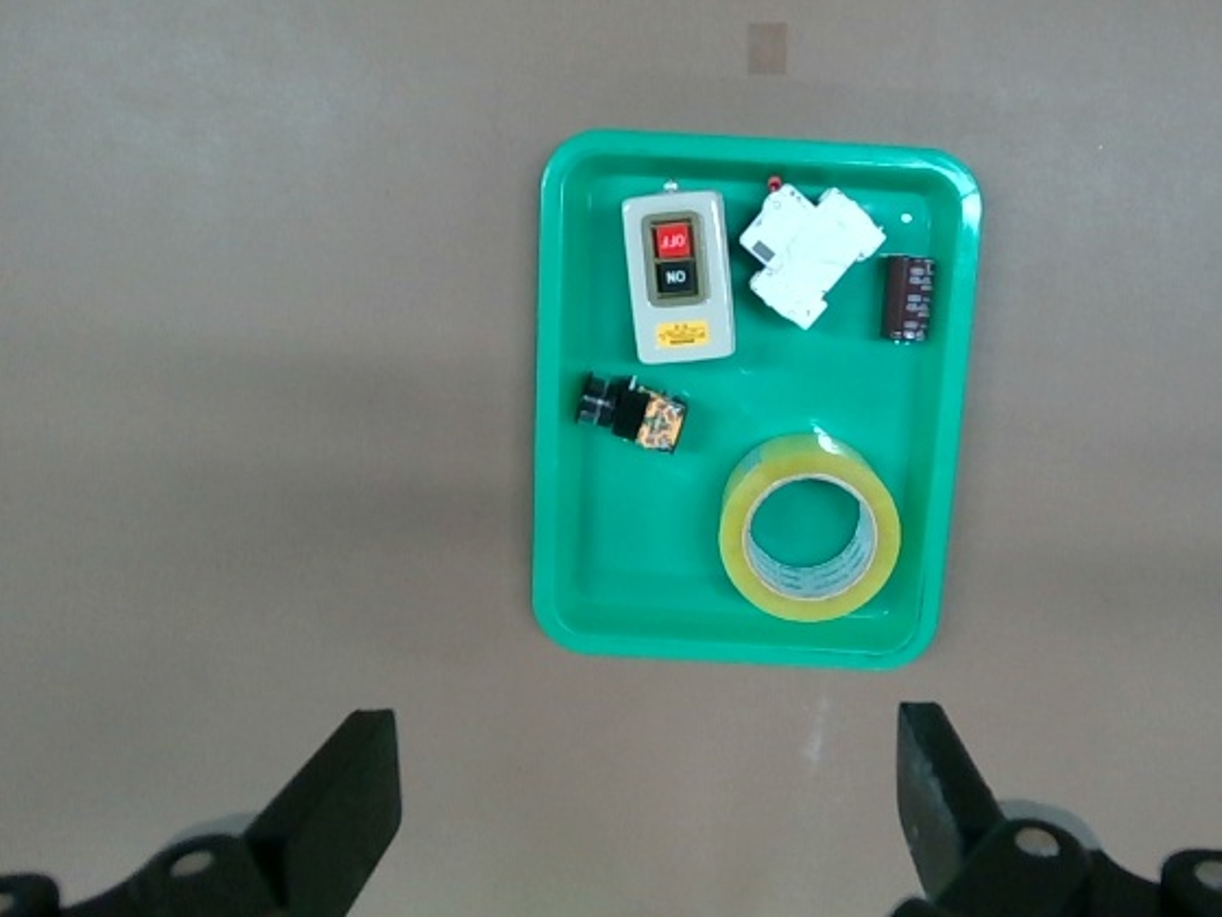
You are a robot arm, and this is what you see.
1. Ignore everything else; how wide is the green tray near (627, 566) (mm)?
262
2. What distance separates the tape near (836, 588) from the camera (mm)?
526
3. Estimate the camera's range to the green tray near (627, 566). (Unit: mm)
571
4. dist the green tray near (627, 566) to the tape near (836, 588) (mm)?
142
